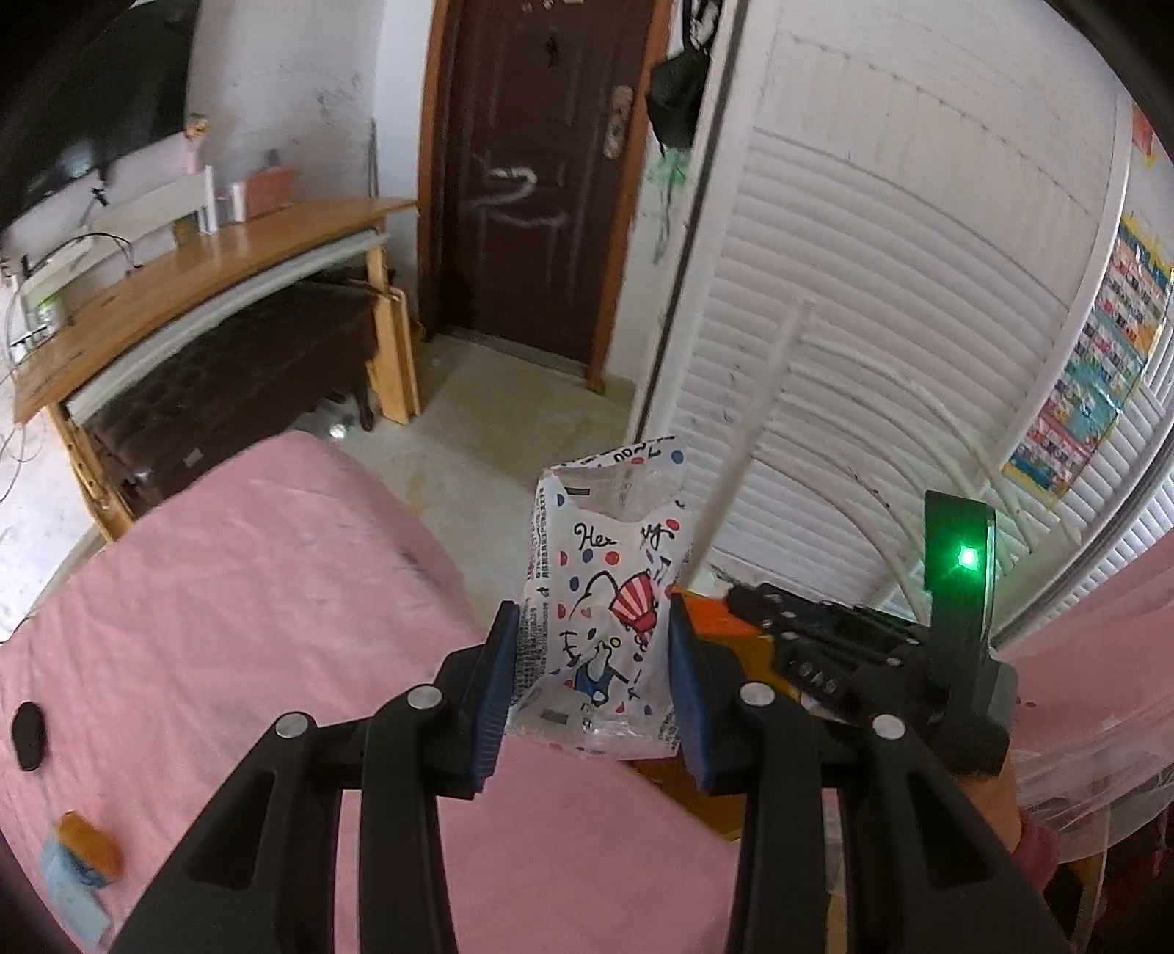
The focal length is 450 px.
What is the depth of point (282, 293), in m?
1.04
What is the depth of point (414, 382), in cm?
139.5
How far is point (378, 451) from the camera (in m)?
1.35
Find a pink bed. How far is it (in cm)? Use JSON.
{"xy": [243, 610], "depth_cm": 18.1}
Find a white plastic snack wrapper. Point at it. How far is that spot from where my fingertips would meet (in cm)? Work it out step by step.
Where the fingertips would meet: at (589, 617), depth ≈ 13.1 cm
White plastic snack wrapper: at (606, 610), depth ≈ 11.6 cm
Ahead = object depth - fingertip depth = 11.6 - 13.1 = -1.5 cm
Right of the fingertips ≈ 0.5 cm
Down from the fingertips ≈ -0.6 cm
Total distance = √(ahead² + right² + down²) = √((-1.5)² + 0.5² + (-0.6)²) = 1.7 cm
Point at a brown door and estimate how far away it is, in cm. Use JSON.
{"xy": [536, 177], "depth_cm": 130.7}
